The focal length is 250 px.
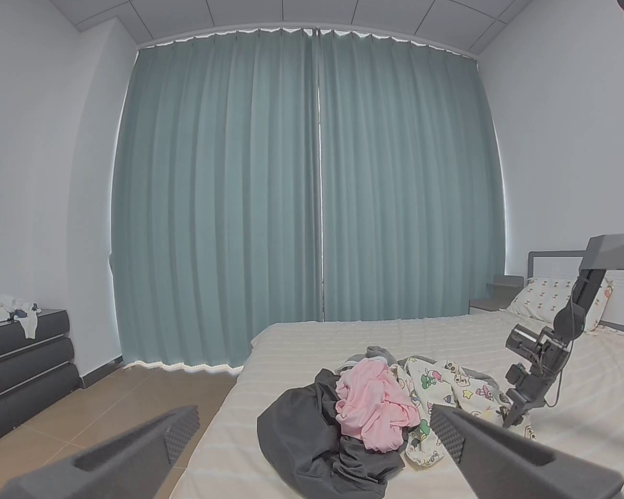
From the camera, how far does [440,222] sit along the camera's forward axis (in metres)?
1.847

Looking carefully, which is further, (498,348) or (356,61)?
(356,61)

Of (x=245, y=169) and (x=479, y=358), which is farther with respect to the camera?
(x=245, y=169)

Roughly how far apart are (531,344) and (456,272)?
1.658m

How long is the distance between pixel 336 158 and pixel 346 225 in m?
0.505

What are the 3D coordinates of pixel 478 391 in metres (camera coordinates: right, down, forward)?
(0.386, 0.312, 0.442)

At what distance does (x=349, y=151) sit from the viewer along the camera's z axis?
182.2 centimetres

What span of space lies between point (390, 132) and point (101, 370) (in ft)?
9.461

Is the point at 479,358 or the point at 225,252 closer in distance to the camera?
the point at 479,358

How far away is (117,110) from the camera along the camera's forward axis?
1638 mm

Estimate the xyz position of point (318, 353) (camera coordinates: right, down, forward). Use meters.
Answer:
(0.026, 0.414, 0.932)

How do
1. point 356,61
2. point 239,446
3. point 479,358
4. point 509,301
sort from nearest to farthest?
point 239,446 → point 479,358 → point 509,301 → point 356,61

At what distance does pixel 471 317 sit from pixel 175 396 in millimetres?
1941

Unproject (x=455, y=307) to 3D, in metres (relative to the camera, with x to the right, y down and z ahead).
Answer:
(1.184, 0.451, 1.820)

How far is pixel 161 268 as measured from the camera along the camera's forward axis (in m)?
1.689

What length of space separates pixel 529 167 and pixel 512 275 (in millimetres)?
907

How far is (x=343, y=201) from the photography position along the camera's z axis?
179.2cm

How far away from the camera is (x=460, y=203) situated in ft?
6.153

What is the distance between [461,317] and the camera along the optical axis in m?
1.411

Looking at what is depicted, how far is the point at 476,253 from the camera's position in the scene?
6.140 feet

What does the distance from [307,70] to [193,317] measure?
2158mm

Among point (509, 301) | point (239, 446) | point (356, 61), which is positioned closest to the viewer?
point (239, 446)

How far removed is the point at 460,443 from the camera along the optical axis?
62 mm
